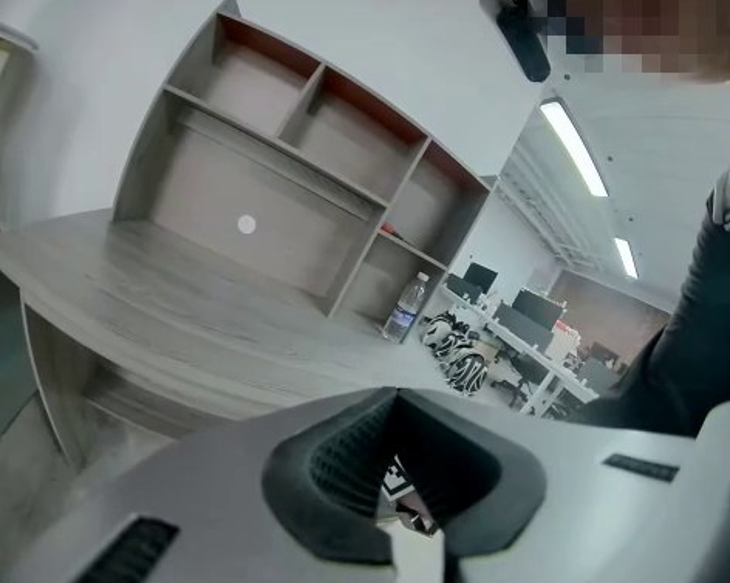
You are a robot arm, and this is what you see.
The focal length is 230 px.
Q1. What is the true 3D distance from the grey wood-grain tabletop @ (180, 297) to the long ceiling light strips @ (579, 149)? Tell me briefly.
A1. Just about 2535 mm.

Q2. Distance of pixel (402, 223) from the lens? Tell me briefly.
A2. Roughly 701 mm.

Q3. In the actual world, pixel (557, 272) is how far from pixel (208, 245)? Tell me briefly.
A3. Around 6179 mm, point to point.

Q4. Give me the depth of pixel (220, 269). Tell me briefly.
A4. Somewhere near 551 mm.

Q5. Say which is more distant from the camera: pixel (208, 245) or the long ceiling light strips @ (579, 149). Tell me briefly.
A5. Probably the long ceiling light strips @ (579, 149).

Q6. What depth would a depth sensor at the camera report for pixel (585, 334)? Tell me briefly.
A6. It's about 3359 mm away.

